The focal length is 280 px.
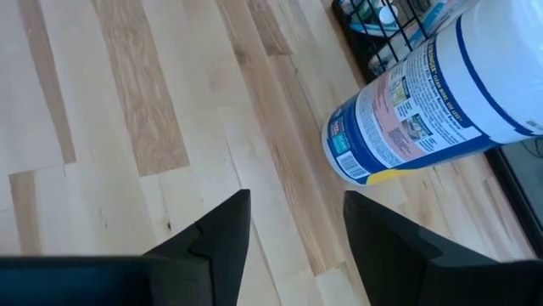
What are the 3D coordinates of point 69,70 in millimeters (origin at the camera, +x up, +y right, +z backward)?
(76, -185, -249)

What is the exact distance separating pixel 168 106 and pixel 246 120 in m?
0.08

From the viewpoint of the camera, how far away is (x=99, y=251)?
217mm

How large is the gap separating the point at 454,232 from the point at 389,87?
0.27 meters

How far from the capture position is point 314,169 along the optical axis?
325mm

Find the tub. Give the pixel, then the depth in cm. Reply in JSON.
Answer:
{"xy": [424, 97], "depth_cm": 21.2}

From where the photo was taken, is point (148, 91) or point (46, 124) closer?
point (46, 124)

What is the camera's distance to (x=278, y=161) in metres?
0.31

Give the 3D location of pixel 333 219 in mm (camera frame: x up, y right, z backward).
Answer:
(-75, 70, -314)

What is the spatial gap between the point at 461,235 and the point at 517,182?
0.17 m

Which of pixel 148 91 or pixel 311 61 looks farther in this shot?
pixel 311 61

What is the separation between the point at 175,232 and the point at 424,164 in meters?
0.24

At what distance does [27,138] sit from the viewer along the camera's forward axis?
220 mm

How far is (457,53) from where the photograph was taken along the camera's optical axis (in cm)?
18.8

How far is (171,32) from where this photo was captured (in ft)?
1.00

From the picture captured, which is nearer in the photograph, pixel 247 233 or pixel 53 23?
pixel 247 233

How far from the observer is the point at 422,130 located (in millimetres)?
223

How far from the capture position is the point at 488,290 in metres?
0.04
